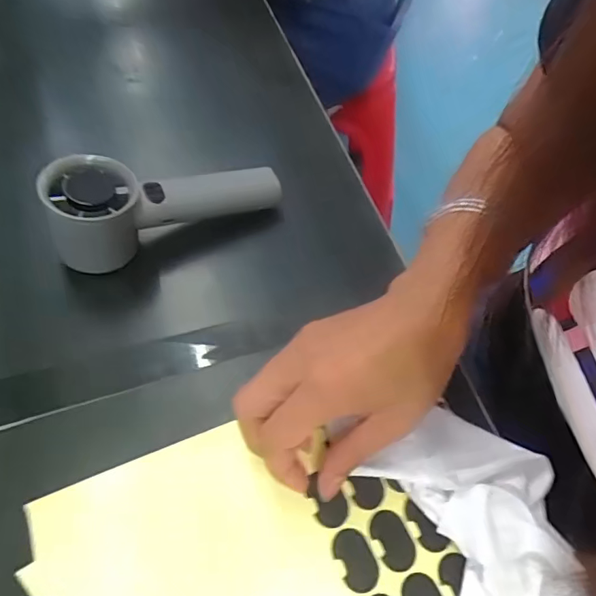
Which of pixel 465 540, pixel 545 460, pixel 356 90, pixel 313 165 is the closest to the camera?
pixel 465 540

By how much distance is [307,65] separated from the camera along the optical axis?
30.84 inches

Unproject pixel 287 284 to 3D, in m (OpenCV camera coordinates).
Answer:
(-0.008, -0.010, 0.367)

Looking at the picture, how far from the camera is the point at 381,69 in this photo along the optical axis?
863 mm

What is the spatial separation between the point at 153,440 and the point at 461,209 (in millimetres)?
235

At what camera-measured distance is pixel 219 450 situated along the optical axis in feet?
0.893

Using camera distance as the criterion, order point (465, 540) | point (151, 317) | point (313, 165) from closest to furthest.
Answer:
point (465, 540) → point (151, 317) → point (313, 165)

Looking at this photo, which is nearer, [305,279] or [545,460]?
[545,460]

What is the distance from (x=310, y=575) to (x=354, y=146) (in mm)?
882

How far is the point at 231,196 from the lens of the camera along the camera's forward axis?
1.145ft

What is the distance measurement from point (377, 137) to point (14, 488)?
3.010 feet

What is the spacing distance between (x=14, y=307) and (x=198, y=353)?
0.122m

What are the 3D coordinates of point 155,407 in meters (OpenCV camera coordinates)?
(-0.083, 0.064, 0.286)

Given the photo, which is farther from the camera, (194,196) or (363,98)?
(363,98)

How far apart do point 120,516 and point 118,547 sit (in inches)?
0.57

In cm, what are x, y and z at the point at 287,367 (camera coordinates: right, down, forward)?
(-0.5, 3.5, 24.8)

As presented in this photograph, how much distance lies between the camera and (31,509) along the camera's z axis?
0.249 meters

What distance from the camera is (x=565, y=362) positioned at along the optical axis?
23.6cm

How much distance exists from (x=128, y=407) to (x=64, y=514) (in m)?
0.062

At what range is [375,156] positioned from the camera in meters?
1.049

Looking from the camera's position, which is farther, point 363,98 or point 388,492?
point 363,98

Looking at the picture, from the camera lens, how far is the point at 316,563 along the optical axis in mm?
249

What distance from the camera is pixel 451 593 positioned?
9.57 inches
